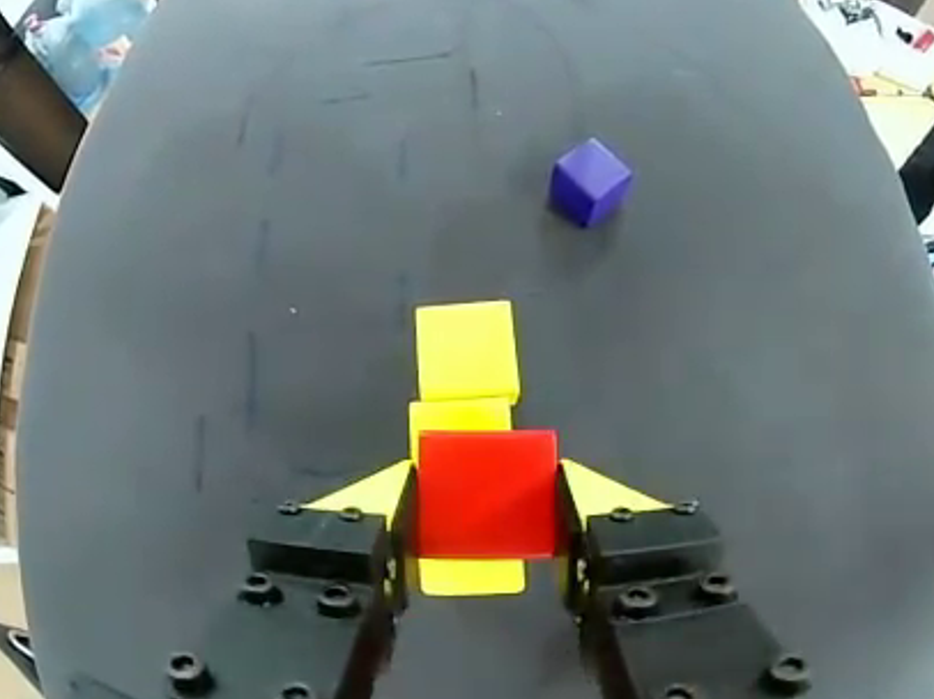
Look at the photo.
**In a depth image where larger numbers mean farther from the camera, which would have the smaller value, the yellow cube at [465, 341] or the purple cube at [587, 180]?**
the yellow cube

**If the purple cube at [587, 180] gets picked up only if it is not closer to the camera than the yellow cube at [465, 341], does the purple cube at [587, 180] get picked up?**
yes

